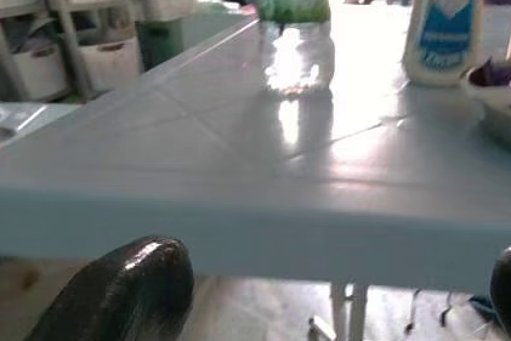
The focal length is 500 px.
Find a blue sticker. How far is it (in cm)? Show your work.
Pixel: (446, 35)
Endpoints: (424, 23), (472, 26)
Apparent size = √((472 - 424)² + (26 - 23)²) = 48 px
Real size ≈ 3.9 cm
Depth = focal length · real size / apparent size = 500 · 3.9 / 48 = 40.6 cm
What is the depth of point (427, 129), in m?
0.335
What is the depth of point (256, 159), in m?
0.293
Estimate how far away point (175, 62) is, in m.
0.522
